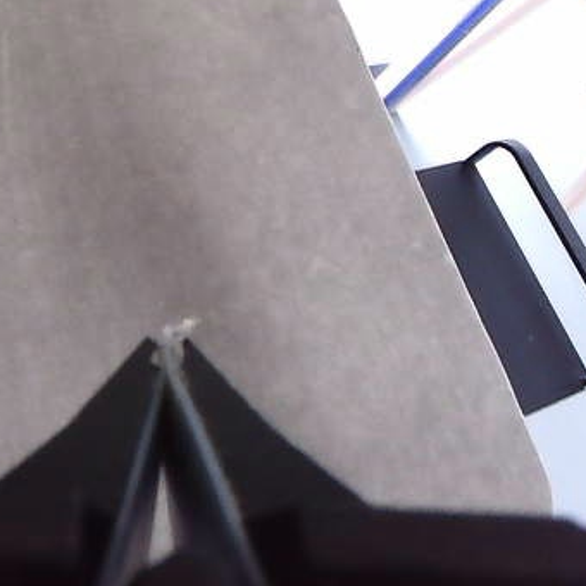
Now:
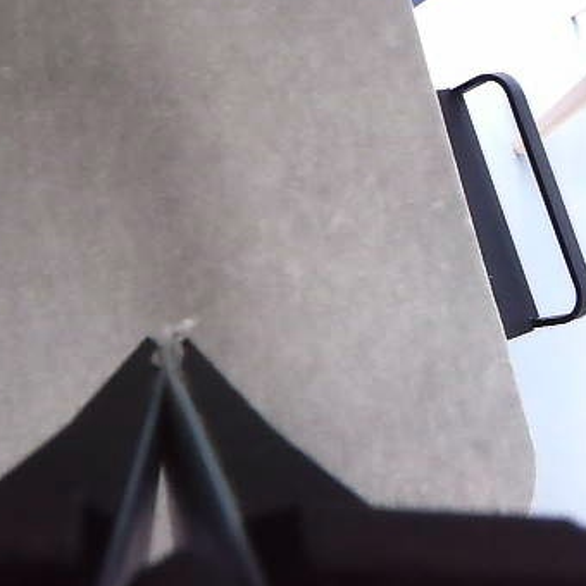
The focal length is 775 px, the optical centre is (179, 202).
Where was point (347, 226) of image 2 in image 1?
[325, 271]
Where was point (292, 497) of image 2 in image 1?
on the gripper
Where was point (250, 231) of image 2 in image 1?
[231, 281]
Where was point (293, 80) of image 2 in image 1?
[261, 145]
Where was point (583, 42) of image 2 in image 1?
out of view
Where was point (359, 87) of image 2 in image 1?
[325, 146]
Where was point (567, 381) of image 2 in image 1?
out of view
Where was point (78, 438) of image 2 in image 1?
on the gripper
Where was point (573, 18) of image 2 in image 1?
out of view
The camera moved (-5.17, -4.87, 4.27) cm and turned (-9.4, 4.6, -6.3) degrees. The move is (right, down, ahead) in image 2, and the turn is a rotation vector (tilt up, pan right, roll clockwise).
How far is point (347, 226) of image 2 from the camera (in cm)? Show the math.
Match in image 1: (325, 271)
Lens distortion: small
Corrected for the turn = (325, 271) rotated by (9.4, -4.6, 6.3) degrees = (260, 156)
Shift in x = 260 - 347 = -87 px
Pixels from centre = 260 - 179 = 81 px
Depth = (focal length × move right - pixels from centre × move ahead) / shift = (775 × (-5.17) - 81 × 4.27) / (-87) = (-4006.75 - 345.87) / (-87) = -4352.62 / (-87) = 50.0 cm
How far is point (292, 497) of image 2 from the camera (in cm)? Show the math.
Match in image 1: it moves with the camera, so can't triangulate
Depth by eye ≈ 8.1 cm
